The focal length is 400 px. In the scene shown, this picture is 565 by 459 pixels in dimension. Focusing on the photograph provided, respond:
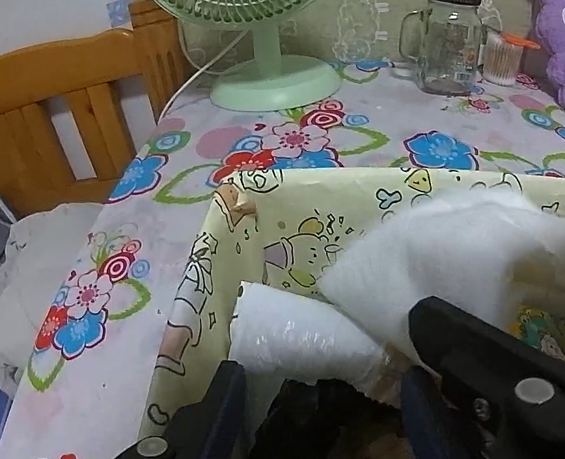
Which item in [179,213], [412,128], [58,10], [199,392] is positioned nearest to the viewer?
[199,392]

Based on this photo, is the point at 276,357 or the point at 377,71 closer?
the point at 276,357

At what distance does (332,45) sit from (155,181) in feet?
1.250

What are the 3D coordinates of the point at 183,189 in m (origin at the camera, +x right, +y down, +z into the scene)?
(-0.092, -0.038, 0.362)

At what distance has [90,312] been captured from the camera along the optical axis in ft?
0.850

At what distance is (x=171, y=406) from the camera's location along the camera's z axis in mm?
106

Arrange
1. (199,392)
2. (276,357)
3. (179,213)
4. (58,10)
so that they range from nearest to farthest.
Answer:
1. (199,392)
2. (276,357)
3. (179,213)
4. (58,10)

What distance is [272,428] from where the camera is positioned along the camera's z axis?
14.0 centimetres

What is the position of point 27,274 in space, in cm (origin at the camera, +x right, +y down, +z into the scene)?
(-31.5, 4.6, 41.7)

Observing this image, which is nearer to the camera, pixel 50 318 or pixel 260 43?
pixel 50 318

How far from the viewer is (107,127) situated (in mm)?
664

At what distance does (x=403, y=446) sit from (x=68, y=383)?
201mm

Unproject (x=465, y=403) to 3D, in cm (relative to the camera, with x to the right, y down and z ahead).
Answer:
(3.6, 3.5, 6.9)

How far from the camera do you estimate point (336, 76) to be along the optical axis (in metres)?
0.517

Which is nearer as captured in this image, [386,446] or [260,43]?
[386,446]

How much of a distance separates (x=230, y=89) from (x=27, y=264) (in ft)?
1.118

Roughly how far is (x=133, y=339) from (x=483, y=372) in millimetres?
221

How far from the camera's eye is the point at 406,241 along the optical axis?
0.401 feet

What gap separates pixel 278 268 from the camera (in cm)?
21.1

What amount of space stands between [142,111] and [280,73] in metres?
0.296

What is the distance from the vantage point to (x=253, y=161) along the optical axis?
15.09 inches

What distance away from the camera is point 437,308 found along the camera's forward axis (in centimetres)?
8.9

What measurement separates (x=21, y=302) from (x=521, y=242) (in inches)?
18.38
